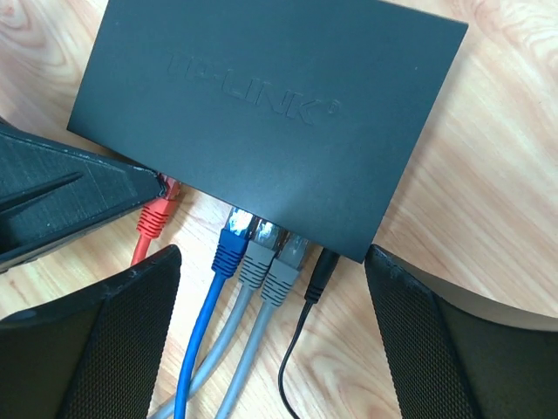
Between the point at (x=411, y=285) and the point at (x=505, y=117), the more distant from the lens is the point at (x=505, y=117).
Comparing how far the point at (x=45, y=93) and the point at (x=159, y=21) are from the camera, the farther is the point at (x=45, y=93).
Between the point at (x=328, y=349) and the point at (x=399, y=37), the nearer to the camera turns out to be the point at (x=399, y=37).
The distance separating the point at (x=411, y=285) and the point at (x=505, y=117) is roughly 9.4 cm.
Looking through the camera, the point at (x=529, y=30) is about 14.0 cm away.
